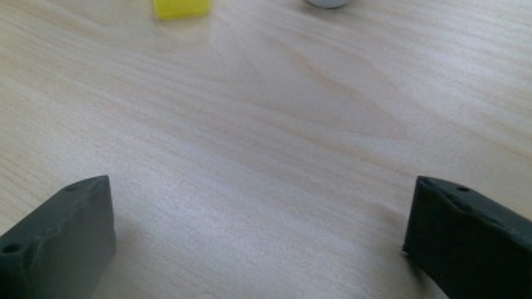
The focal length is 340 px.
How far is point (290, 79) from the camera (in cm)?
13.0
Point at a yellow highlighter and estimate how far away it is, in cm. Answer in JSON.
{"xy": [193, 5], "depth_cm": 14.2}
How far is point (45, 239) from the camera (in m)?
0.060
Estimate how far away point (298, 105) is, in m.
0.124
